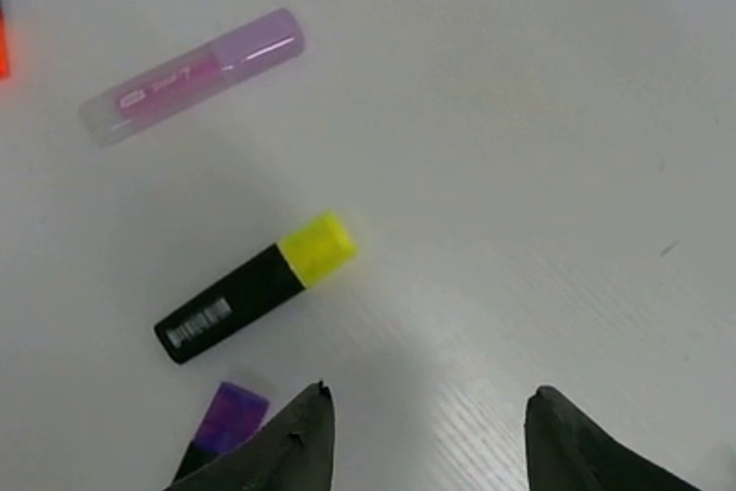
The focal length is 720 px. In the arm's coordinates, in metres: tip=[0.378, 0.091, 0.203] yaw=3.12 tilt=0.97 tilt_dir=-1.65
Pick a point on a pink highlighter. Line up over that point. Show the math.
Pink highlighter: pixel (270, 41)
Going straight down, the gripper lands at: (403, 390)
Offset right in the image ≈ -0.068 m
Offset up in the image ≈ 0.178 m
Image right, in the arm's axes = (cos(yaw), sin(yaw)) = (cos(3.12), sin(3.12)) = (-1.000, 0.022)
Image up, in the arm's axes = (-sin(yaw), cos(yaw)) = (-0.022, -1.000)
Move = offset right × image right + offset up × image up = -0.068 × (-1.000, 0.022) + 0.178 × (-0.022, -1.000) = (0.064, -0.179) m
Goal = tip + move = (0.378, 0.091) + (0.064, -0.179) = (0.442, -0.088) m
Length of the move = √(0.064² + (-0.179)²) = 0.190 m
Lined up before moving (within 0.02 m)? 0.190 ≥ 0.02, so no
